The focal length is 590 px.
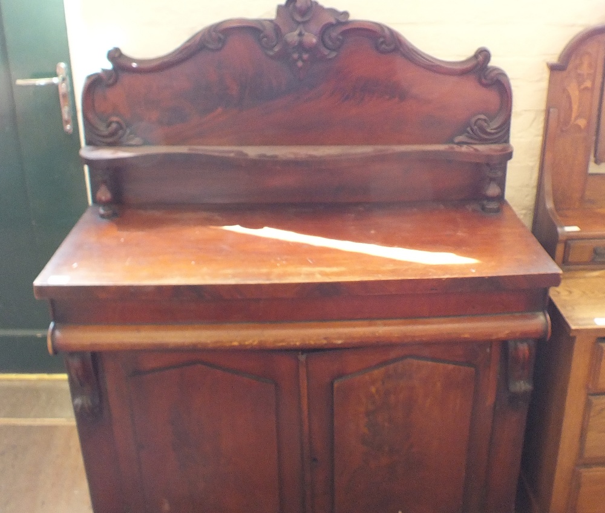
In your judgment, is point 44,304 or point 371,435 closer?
point 371,435

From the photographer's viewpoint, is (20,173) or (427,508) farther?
(20,173)

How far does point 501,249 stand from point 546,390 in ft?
1.40

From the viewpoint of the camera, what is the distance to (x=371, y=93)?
1.55 m

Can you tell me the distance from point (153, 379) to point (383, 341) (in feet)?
1.68

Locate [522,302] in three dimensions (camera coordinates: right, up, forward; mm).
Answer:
(472, -99, 1275)

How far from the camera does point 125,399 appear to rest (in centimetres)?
134

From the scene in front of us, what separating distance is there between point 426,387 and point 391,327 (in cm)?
19

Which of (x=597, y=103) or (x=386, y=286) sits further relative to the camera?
(x=597, y=103)

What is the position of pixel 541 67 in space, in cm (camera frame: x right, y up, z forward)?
(64, 50, 158)

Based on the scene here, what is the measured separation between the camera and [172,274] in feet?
4.00

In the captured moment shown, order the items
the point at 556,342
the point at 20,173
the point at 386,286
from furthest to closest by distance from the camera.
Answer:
1. the point at 20,173
2. the point at 556,342
3. the point at 386,286

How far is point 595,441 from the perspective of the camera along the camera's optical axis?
1.43 m

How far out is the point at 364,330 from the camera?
4.11ft

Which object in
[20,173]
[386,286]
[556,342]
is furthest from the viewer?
[20,173]

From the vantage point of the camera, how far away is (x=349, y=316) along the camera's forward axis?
1.25 meters

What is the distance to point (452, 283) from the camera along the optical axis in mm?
1211

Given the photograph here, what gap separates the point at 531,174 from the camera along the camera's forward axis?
1.70m

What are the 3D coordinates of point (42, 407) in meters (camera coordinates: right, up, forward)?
(-0.92, -0.53, 2.10)

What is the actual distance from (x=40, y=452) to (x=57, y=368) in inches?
14.9

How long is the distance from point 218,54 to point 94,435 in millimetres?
972

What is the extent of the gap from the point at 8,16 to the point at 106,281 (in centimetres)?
106

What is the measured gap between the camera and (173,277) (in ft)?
3.96
